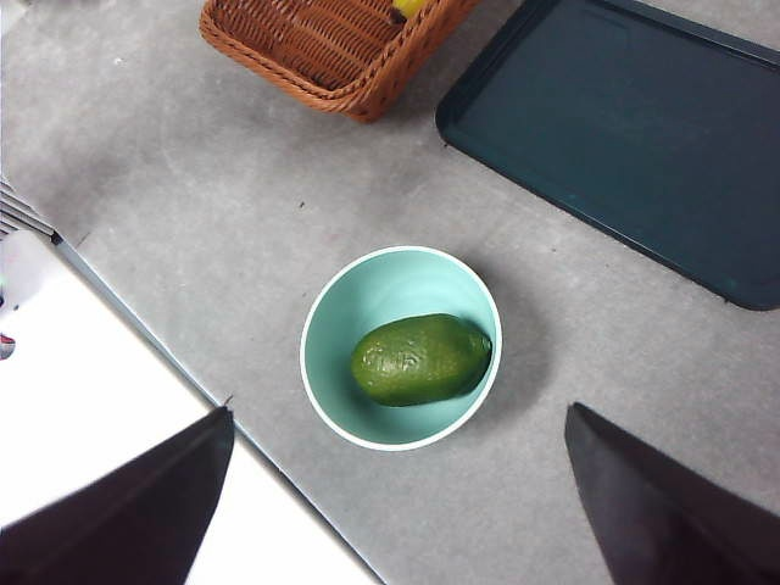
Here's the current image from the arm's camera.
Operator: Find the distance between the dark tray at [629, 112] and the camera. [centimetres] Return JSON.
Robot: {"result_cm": 37.8}
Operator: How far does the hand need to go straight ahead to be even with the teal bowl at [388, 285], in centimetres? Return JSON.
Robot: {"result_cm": 23.1}
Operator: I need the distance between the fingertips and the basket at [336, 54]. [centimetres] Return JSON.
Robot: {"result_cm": 41.3}
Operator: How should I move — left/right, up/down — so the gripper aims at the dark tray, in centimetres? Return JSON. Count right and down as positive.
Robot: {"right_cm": 15.7, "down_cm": -4.9}
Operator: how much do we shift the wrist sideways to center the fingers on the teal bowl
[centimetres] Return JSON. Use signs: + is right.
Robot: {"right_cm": -0.8}
